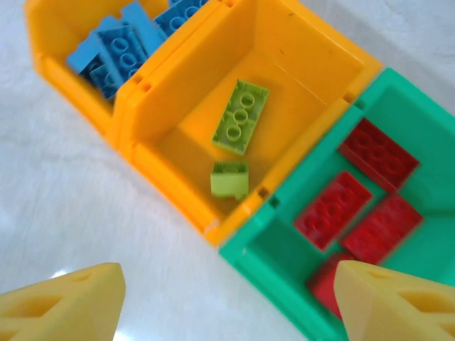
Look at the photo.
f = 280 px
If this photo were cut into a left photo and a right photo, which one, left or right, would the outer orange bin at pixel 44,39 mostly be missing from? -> right
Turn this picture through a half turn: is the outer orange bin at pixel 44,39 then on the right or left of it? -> right
